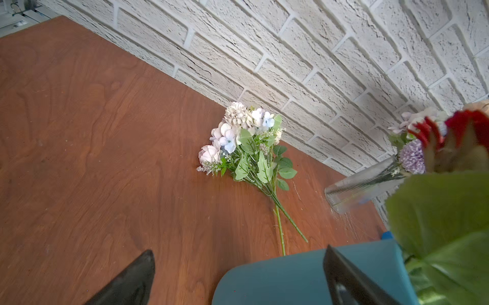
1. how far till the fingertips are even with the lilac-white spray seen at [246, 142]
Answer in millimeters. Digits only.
245
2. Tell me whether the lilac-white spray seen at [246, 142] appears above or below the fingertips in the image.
above
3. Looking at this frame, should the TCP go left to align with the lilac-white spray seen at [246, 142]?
nope
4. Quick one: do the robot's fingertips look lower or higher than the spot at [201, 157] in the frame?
lower
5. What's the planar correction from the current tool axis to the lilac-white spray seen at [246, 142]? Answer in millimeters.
right 11, down 37
